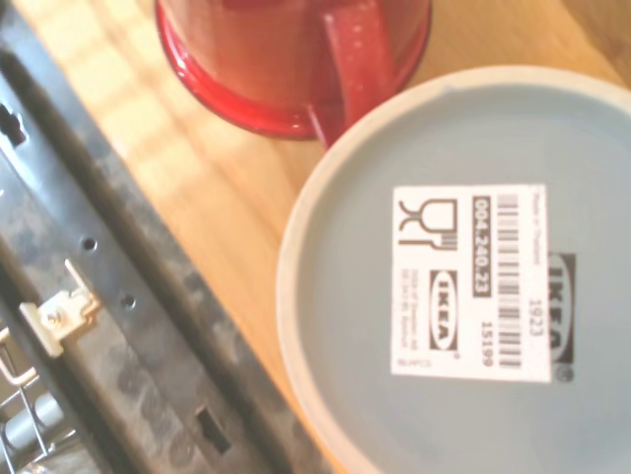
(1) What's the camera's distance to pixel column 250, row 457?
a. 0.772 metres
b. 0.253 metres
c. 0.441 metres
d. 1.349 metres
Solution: b. 0.253 metres
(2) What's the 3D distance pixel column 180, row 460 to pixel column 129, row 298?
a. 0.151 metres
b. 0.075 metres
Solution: b. 0.075 metres
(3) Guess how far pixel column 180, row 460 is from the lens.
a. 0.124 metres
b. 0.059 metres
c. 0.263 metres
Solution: c. 0.263 metres
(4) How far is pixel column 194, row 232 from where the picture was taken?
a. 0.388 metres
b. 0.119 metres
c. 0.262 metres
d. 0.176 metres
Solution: c. 0.262 metres
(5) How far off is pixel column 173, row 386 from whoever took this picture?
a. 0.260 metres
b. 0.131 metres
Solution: a. 0.260 metres
